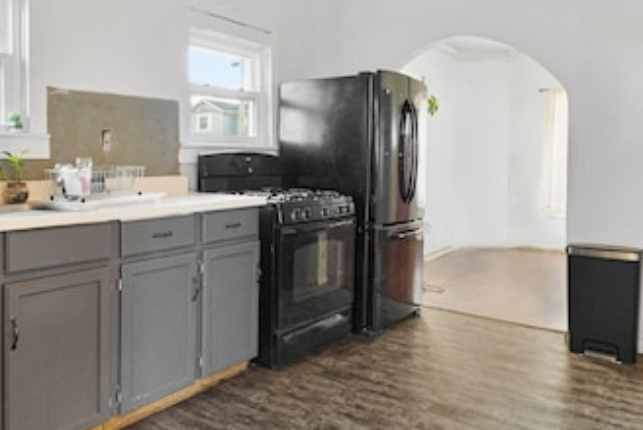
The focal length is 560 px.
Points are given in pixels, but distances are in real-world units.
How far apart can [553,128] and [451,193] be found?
1540mm

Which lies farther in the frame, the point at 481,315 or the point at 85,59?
the point at 481,315

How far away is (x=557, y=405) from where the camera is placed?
302 centimetres

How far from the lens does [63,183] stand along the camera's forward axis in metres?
2.51

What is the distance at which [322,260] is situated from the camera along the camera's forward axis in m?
3.53

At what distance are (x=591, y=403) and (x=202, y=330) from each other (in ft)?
6.46

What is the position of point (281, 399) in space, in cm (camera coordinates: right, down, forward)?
(-22, 91, 289)

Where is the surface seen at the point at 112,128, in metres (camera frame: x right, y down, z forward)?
(-1.17, -0.48, 3.00)

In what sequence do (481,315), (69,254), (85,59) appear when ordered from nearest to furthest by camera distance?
(69,254), (85,59), (481,315)

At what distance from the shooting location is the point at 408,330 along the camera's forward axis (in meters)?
4.14

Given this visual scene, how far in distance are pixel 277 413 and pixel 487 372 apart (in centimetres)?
132

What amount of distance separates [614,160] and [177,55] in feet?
9.51

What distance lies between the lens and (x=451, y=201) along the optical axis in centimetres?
766

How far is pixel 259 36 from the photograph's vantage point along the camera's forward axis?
4.11 metres

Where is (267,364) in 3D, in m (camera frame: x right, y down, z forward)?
(-0.32, 0.83, 3.25)

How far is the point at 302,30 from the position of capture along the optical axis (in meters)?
4.57

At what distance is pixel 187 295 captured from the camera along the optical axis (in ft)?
8.86

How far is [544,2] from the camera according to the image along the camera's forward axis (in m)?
4.05

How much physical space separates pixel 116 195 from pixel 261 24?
203cm

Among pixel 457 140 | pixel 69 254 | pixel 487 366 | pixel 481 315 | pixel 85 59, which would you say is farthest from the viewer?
pixel 457 140

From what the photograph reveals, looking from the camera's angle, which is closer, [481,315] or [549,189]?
[481,315]

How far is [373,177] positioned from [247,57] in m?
1.34

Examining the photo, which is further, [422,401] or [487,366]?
[487,366]
